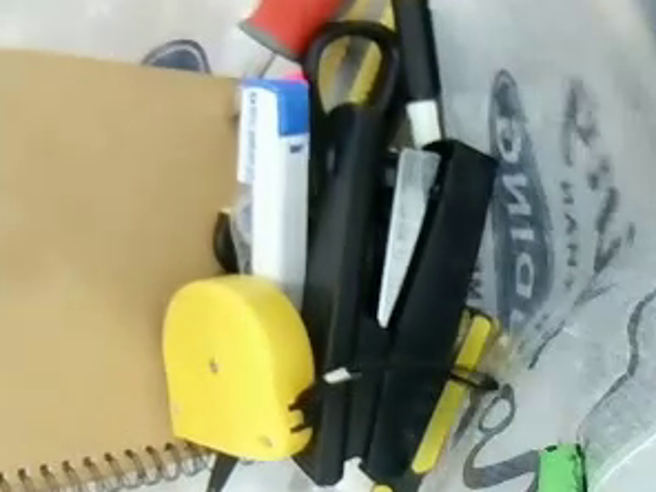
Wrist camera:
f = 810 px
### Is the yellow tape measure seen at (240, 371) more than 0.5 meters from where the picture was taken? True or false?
False

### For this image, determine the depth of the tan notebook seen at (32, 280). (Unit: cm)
Around 26.8 centimeters

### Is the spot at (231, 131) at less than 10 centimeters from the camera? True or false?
False

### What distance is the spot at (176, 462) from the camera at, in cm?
Around 30.7 centimeters

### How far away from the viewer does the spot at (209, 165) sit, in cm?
Around 30.8 centimeters

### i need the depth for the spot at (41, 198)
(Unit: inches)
Around 10.6 inches

